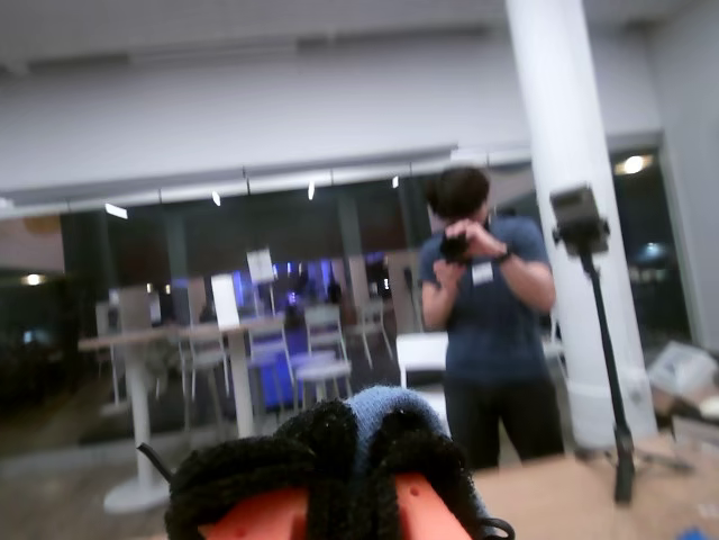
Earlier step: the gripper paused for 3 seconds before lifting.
**How far back from the lens is the spot at pixel (169, 89)? No need to be exact. Spell it out.**
Two hundred ninety-seven centimetres.

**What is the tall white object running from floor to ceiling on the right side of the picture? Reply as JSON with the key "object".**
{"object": "pillar"}

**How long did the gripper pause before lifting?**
3 seconds

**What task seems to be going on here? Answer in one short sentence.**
The gripper seems to be holding a fuzzy blue and black item above a table.

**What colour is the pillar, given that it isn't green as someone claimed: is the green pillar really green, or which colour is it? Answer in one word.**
White

**Which sits further from the lens, the spot at pixel (271, 27) or the person @ (485, 305)?**
The spot at pixel (271, 27).

**Let me know the depth of the spot at pixel (193, 288). No need to be exact. Spell it out.**
Three hundred twenty-six centimetres.

